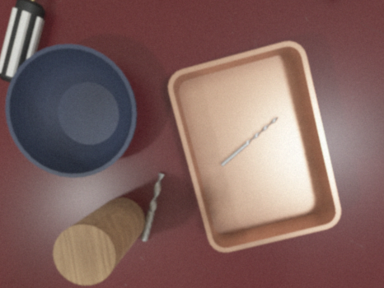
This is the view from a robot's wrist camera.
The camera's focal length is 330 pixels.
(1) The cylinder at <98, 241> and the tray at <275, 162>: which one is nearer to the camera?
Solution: That would be the cylinder.
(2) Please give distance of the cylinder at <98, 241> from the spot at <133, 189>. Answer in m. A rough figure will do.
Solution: It comes to 0.08 metres.
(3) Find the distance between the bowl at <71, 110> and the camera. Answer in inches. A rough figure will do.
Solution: Approximately 11 inches.
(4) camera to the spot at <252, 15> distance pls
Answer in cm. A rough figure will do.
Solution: Estimated at 27 centimetres.
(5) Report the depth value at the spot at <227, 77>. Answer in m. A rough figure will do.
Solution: I'd estimate 0.27 metres.
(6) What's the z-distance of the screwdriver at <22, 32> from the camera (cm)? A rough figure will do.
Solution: Its depth is about 27 centimetres.
